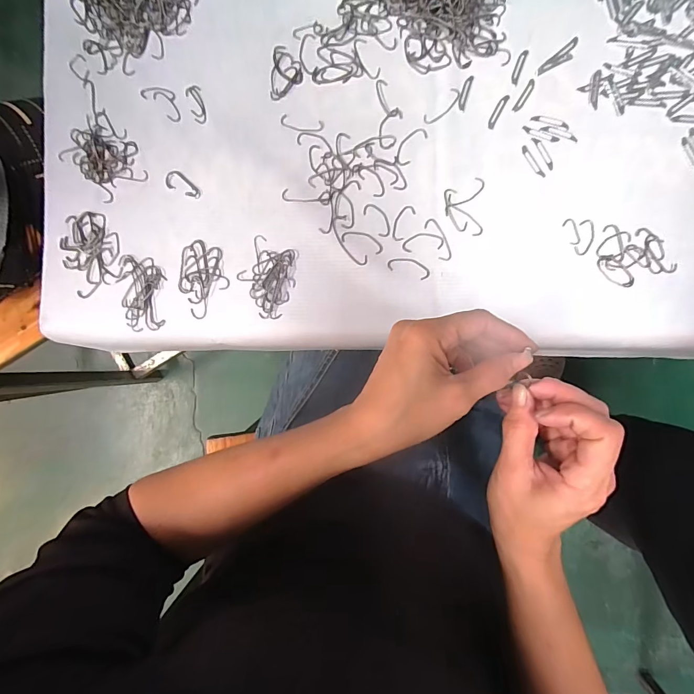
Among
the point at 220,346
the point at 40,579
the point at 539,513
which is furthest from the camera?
the point at 220,346

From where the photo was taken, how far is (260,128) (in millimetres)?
363

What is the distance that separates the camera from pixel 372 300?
0.351m

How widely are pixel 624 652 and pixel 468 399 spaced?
138.6cm

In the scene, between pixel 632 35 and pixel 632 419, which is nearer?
pixel 632 35

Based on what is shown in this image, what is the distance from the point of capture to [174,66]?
37.1 cm

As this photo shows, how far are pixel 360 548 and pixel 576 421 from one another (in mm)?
224

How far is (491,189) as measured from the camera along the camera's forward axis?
34.7cm

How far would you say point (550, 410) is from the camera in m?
0.232

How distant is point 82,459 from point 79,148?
3.989 ft

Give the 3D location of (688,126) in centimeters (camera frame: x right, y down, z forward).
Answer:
(30.2, -19.5, 33.4)

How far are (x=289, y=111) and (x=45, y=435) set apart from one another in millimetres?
1381

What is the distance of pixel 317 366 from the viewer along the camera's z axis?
0.440 meters

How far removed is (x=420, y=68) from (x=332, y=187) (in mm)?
137

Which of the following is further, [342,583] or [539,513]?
[342,583]

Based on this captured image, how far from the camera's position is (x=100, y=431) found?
125.6cm

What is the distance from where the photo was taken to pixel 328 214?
0.357 meters

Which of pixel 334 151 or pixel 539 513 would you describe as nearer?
pixel 539 513

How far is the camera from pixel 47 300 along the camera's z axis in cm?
38.0

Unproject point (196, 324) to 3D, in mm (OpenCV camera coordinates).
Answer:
(-146, -22, 366)

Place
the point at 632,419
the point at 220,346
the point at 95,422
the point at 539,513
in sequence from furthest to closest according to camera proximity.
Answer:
the point at 95,422
the point at 632,419
the point at 220,346
the point at 539,513

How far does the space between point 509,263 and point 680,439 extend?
42.0 centimetres

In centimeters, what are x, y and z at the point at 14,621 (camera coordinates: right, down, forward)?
(-16.1, 13.3, 18.3)
